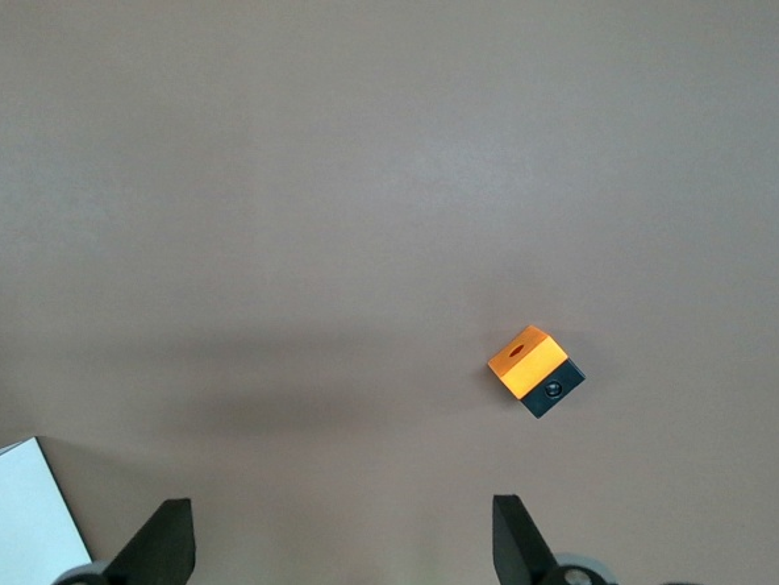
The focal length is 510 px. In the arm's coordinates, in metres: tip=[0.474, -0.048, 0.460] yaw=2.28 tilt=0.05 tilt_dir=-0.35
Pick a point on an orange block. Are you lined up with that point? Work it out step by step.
Orange block: at (524, 362)
Going straight down, the gripper lands at: (380, 314)
Error right in the picture ≈ 0.160 m
Error up in the picture ≈ -0.046 m
Picture right, in the arm's axes = (cos(yaw), sin(yaw)) = (cos(2.28), sin(2.28)) = (-0.651, 0.759)
Picture up, in the arm's axes = (-sin(yaw), cos(yaw)) = (-0.759, -0.651)
Move = error right * picture right + error up * picture up = 0.160 * (-0.651, 0.759) + (-0.046) * (-0.759, -0.651) = (-0.069, 0.151) m
Goal = tip + move = (0.474, -0.048) + (-0.069, 0.151) = (0.405, 0.103) m
Length of the move = sqrt((-0.069)^2 + 0.151^2) = 0.166 m
Lined up (within 0.02 m)? 0.166 >= 0.02, so no
